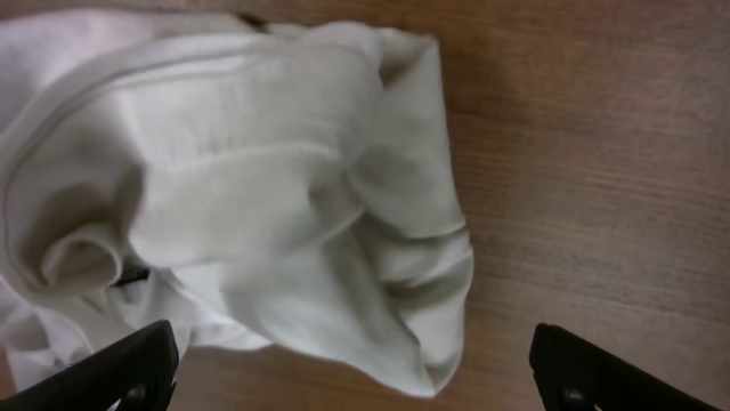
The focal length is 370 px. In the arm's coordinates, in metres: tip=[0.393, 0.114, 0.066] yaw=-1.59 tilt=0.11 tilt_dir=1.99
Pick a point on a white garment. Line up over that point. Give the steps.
White garment: pixel (224, 152)
Going straight down, the gripper lands at: (375, 229)
Error right in the image ≈ -0.054 m
Error up in the image ≈ 0.031 m
Image right, in the arm's axes = (cos(yaw), sin(yaw)) = (cos(-1.59), sin(-1.59)) = (-0.019, -1.000)
Image up, in the arm's axes = (-sin(yaw), cos(yaw)) = (1.000, -0.019)
Move = error right × image right + error up × image up = -0.054 × (-0.019, -1.000) + 0.031 × (1.000, -0.019) = (0.032, 0.053) m
Goal = tip + move = (0.393, 0.114) + (0.032, 0.053) = (0.425, 0.167) m
Distance to move = √(0.032² + 0.053²) = 0.062 m
Lined up before moving (within 0.02 m)? 0.062 ≥ 0.02, so no
